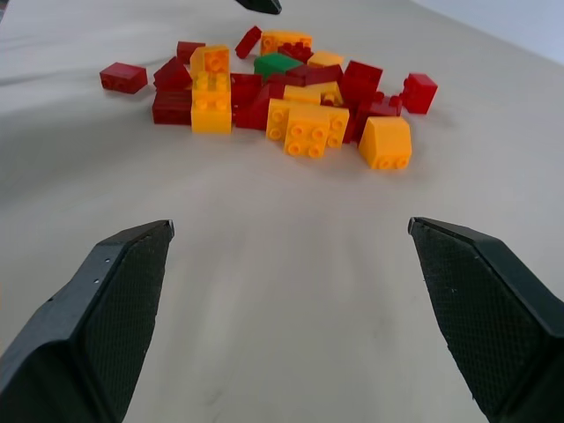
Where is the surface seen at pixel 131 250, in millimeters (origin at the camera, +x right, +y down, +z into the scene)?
(-31, 9, 73)

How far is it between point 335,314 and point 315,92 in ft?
0.625

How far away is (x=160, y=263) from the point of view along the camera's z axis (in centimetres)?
9.2

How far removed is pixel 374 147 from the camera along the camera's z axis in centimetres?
25.9

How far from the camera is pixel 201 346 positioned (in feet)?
0.485

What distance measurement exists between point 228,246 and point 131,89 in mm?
196

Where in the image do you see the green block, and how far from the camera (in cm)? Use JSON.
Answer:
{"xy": [278, 64], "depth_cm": 32.2}

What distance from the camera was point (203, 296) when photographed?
0.546ft

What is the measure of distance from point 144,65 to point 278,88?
0.158 m

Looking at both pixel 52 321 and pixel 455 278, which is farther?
pixel 455 278

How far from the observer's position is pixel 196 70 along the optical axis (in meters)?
0.318

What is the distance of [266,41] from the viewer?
15.31 inches

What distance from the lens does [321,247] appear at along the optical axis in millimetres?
198

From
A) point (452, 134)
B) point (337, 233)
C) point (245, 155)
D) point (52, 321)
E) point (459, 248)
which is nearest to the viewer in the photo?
point (52, 321)

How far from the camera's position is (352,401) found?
0.444ft

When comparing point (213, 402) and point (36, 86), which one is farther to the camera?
point (36, 86)

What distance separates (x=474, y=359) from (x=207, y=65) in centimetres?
31.0

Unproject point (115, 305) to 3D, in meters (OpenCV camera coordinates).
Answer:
(-0.030, 0.018, 0.065)
